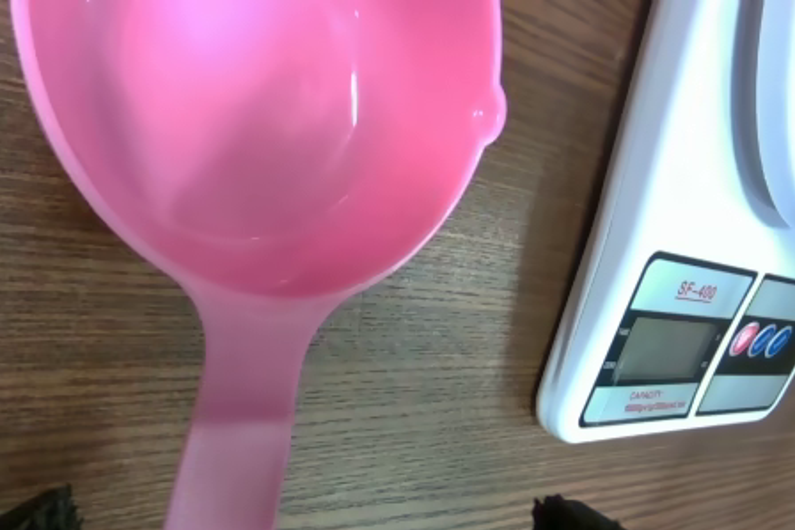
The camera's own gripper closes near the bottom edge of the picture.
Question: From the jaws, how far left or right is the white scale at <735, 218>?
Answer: right: 12.5 centimetres

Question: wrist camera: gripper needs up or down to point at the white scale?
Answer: up

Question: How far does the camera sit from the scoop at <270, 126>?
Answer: 10.9 centimetres

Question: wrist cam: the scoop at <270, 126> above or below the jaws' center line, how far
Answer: up: 5.7 centimetres

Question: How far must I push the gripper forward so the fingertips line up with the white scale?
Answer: 9.6 centimetres

